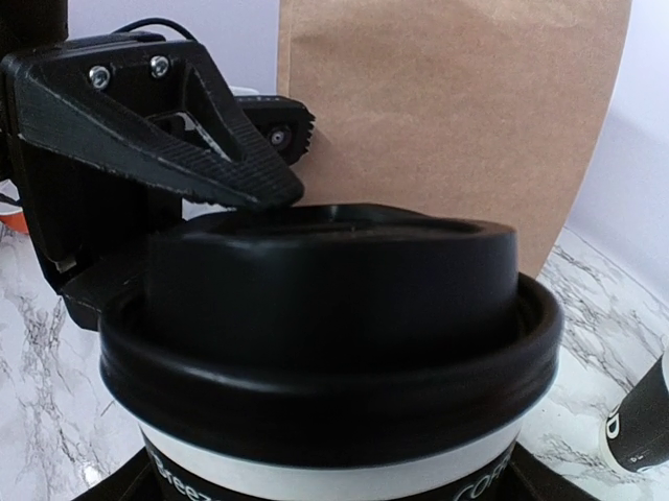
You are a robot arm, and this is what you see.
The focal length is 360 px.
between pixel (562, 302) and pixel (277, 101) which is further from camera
pixel (562, 302)
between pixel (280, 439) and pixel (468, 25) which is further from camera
pixel (468, 25)
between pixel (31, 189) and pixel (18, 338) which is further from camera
pixel (18, 338)
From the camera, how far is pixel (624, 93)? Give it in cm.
34 centimetres
